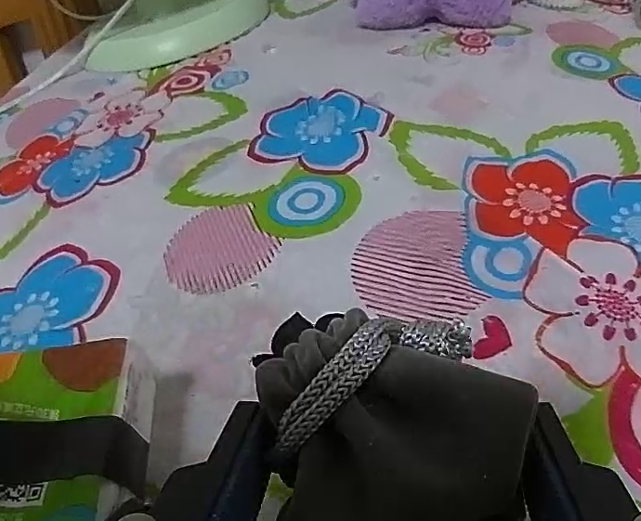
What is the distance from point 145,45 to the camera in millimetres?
419

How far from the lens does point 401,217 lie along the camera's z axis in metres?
0.243

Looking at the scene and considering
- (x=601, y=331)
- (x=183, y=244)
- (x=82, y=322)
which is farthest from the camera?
(x=183, y=244)

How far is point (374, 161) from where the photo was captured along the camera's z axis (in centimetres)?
27.7

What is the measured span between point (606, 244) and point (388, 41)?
24.3 centimetres

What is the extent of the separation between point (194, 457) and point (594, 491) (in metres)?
0.130

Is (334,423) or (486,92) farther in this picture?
(486,92)

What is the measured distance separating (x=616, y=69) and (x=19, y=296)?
0.375m

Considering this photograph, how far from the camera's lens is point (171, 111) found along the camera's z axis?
0.353m

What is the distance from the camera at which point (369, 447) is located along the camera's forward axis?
98mm

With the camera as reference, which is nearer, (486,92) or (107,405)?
(107,405)

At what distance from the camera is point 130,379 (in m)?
0.150

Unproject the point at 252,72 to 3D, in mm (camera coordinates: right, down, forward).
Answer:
(-49, -128, 379)

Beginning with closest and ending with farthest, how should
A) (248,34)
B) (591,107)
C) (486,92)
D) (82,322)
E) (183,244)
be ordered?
(82,322) < (183,244) < (591,107) < (486,92) < (248,34)

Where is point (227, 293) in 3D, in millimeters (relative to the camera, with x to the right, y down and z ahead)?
(-37, 13, 226)

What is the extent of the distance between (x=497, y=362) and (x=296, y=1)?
416 mm

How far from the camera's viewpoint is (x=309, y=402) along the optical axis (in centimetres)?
10.6

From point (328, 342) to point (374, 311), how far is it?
9.5 cm

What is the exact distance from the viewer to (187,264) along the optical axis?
242mm

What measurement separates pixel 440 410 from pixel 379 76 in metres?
0.286

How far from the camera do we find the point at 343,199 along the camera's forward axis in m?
0.258

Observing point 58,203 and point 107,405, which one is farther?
point 58,203

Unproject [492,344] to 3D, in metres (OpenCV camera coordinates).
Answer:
(0.058, 0.029, 0.188)
